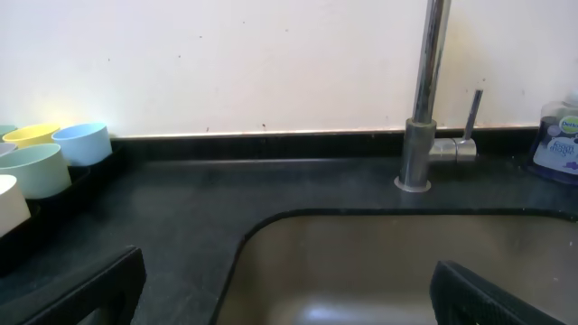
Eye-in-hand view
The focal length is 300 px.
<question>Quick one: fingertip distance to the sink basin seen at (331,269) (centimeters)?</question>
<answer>33.9 centimeters</answer>
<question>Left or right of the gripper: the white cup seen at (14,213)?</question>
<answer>left</answer>
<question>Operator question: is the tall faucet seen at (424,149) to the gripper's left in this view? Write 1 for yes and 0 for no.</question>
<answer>0</answer>
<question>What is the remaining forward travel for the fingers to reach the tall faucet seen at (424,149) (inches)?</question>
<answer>11.1 inches</answer>
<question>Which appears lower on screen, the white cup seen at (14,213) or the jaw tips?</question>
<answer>the jaw tips</answer>
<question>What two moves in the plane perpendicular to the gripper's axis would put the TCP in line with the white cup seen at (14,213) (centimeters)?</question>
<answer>30.8 centimeters left and 12.6 centimeters down</answer>
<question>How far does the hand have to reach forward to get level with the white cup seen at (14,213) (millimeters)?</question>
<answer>188 millimeters</answer>
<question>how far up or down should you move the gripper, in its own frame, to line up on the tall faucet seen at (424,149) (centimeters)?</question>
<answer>8.7 centimeters down</answer>
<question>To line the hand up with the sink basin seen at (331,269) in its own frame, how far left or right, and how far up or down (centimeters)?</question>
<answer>5.7 centimeters right and 24.7 centimeters down</answer>
